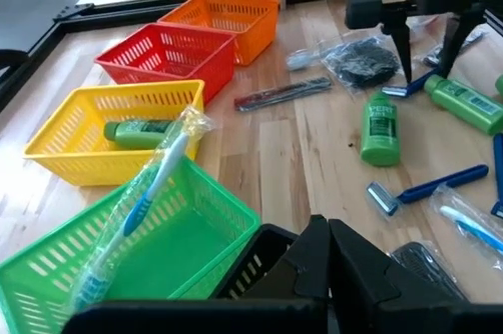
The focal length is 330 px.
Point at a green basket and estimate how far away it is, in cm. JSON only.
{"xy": [175, 266], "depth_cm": 27.3}
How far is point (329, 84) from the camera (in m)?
0.43
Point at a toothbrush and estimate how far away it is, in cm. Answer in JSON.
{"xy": [95, 285], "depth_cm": 24.6}
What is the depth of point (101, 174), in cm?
32.2
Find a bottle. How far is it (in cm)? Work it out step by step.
Pixel: (467, 104)
Endpoints: (460, 117), (474, 90)
Apparent size = sqrt((474 - 460)**2 + (117 - 90)**2) = 30 px
Actual size ~ 3.4 cm
Depth = focal length * actual size / apparent size = 330 * 3.4 / 30 = 37.4 cm
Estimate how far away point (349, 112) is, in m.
0.39
